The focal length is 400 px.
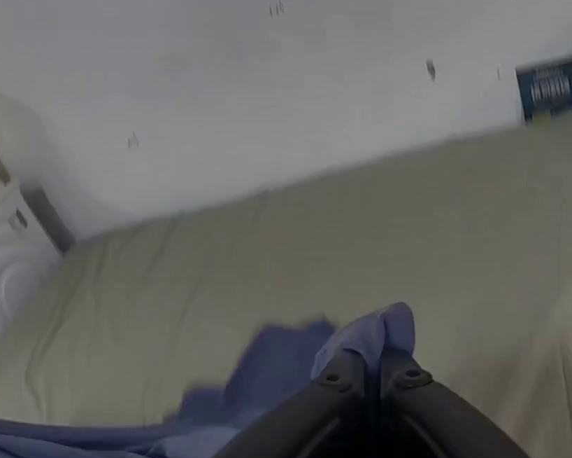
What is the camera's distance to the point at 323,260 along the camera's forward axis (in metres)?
0.742

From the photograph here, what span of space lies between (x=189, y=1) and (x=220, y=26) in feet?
0.407

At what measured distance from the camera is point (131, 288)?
98.4cm

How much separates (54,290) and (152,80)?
0.744 meters

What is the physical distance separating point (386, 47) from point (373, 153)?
12.23 inches

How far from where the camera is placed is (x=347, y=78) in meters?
1.012

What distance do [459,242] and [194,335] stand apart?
1.630ft

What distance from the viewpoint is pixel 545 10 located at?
754 millimetres

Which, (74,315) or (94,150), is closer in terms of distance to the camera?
(74,315)

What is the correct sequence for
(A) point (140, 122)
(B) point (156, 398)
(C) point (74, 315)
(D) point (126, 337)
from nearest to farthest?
1. (B) point (156, 398)
2. (D) point (126, 337)
3. (C) point (74, 315)
4. (A) point (140, 122)

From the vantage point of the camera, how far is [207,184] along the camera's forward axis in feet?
4.357

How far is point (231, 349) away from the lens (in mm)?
644

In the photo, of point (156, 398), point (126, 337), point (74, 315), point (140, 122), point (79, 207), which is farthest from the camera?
point (79, 207)

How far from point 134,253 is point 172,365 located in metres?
0.586

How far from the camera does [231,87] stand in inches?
43.81

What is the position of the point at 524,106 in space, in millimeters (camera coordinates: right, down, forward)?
(647, -332, 916)

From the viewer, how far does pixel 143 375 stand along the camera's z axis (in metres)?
0.678

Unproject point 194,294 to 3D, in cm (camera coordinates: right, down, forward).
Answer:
(-19.6, 13.9, 83.7)

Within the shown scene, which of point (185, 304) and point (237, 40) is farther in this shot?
point (237, 40)

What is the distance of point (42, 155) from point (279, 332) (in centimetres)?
142.1

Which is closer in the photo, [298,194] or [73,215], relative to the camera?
[298,194]

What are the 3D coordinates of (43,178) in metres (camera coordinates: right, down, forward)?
(-1.082, -0.186, 1.564)

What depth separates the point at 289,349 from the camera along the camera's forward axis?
1.824 ft
